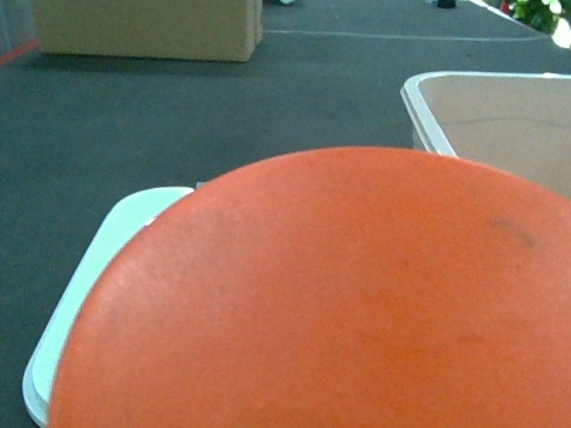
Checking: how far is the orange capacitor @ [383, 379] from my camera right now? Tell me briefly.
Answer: Somewhere near 6.3cm.
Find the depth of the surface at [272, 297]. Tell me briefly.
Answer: Roughly 7.0cm.
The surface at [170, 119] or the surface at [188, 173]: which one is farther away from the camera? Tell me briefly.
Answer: The surface at [170, 119], by depth.
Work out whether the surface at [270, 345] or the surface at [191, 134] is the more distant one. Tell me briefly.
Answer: That would be the surface at [191, 134].
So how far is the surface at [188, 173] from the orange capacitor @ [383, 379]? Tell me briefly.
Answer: The distance is about 66.8cm.
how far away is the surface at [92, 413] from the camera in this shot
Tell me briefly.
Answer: Close to 6.1cm.
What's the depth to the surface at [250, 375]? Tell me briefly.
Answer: 6.3cm from the camera.
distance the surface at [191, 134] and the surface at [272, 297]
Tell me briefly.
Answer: My estimate is 78.2cm.
